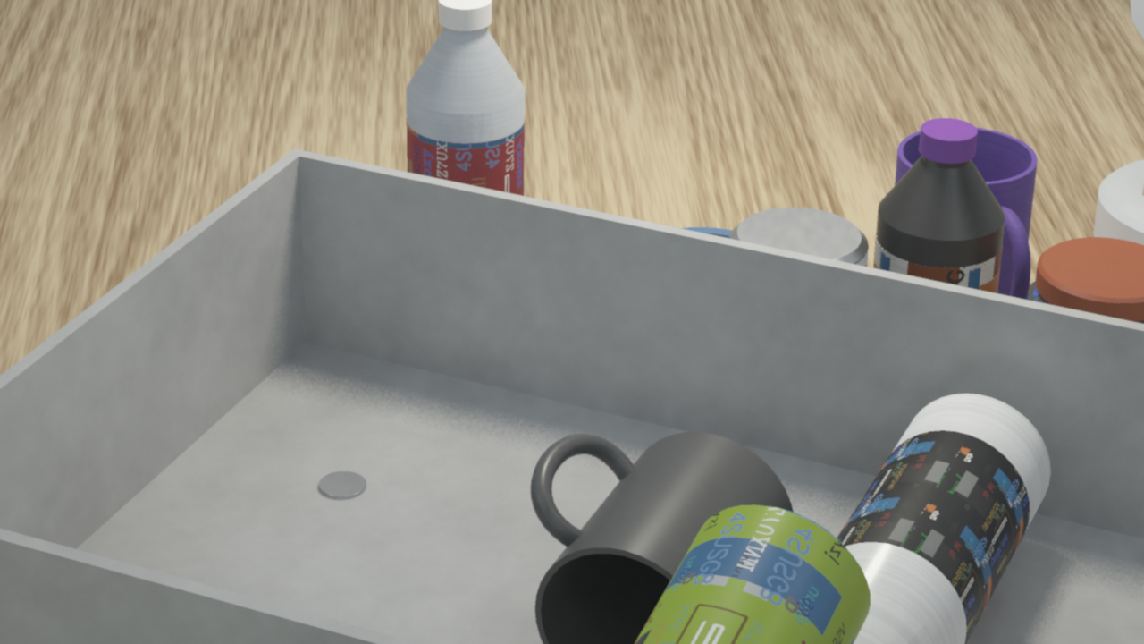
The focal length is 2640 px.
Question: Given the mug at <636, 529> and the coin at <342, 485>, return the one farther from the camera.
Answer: coin

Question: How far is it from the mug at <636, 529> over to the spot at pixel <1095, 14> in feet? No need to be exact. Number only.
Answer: 3

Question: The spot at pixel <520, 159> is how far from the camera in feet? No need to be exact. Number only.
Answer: 5

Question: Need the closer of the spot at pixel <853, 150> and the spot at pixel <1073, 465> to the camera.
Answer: spot at pixel <1073, 465>

